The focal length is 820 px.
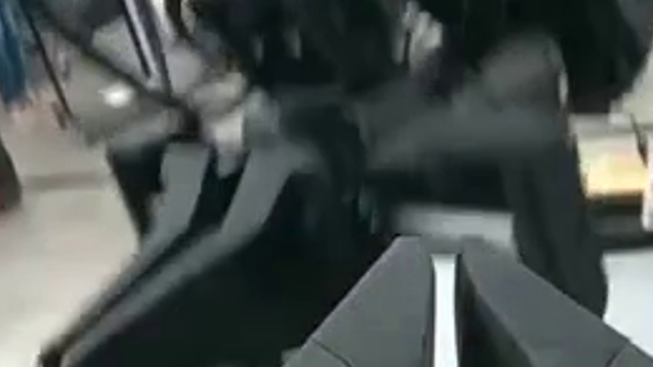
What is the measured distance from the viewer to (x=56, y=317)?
105.31 inches

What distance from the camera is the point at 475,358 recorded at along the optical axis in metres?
0.089

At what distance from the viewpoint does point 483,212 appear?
191 mm

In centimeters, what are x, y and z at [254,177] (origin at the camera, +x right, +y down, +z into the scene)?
(-1.9, -0.2, 21.8)

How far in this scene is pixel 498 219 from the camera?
18.8 centimetres

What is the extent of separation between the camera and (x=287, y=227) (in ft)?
0.688

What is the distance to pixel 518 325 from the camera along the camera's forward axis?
0.257ft

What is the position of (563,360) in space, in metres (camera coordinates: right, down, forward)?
(0.021, 0.015, 0.071)

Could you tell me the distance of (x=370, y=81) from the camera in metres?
0.238

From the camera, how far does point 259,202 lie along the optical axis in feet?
0.689

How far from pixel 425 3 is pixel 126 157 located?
0.118 m

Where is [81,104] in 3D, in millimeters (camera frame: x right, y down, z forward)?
(-1345, -443, 4544)

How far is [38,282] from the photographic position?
2949mm

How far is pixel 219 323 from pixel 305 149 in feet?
0.161

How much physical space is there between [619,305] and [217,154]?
44.7 centimetres

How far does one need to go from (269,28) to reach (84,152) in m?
4.181

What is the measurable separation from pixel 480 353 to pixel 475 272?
1.0 centimetres
